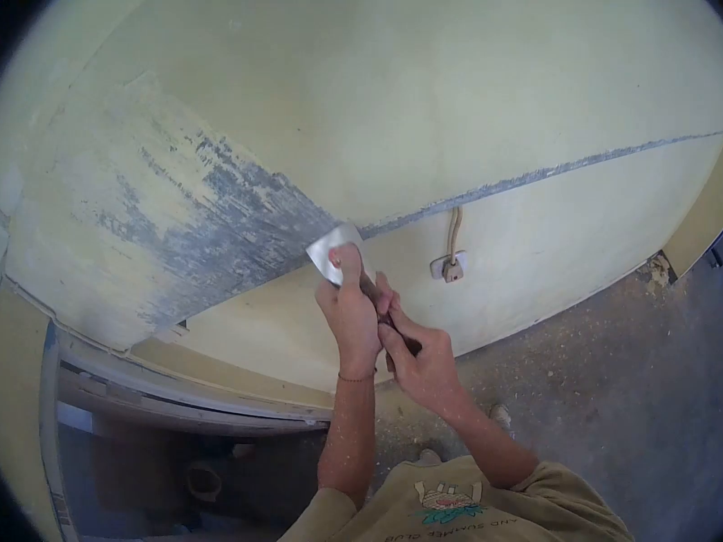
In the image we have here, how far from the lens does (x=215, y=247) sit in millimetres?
281

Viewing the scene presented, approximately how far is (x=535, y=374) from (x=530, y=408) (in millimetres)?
184

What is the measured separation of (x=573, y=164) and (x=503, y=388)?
1.292m

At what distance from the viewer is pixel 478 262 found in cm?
58.1

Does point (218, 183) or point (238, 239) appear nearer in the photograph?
point (218, 183)

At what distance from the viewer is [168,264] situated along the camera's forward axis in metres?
0.278

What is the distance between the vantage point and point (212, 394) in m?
0.707

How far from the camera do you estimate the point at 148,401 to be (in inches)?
21.39

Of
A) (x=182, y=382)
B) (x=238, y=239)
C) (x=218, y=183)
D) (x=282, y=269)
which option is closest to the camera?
(x=218, y=183)

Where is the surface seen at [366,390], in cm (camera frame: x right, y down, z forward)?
(0.5, 13.6, 29.6)

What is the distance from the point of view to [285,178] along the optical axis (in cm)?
23.4

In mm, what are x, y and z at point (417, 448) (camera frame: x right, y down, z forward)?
(285, 951, 1255)

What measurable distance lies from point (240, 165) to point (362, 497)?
440 mm

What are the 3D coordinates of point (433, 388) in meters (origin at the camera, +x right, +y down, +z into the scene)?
(0.073, 0.122, 0.265)

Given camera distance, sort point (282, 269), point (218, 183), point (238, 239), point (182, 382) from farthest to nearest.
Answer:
point (182, 382)
point (282, 269)
point (238, 239)
point (218, 183)

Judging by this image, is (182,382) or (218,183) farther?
(182,382)

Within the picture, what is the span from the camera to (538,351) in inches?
48.19

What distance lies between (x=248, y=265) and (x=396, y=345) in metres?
0.197

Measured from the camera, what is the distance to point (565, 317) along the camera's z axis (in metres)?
1.245

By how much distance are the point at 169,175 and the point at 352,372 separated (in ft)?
0.872

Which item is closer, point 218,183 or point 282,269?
point 218,183

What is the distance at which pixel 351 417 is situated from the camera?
11.41 inches

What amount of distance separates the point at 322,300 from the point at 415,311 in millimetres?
477
